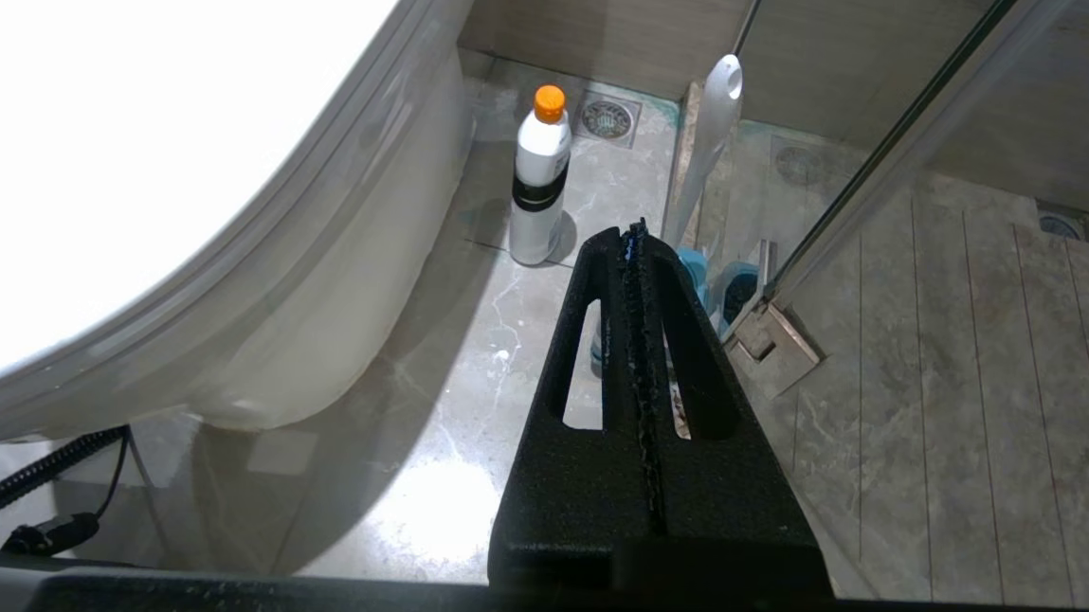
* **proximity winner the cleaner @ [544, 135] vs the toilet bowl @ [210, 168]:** the toilet bowl
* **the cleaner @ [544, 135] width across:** 6 centimeters
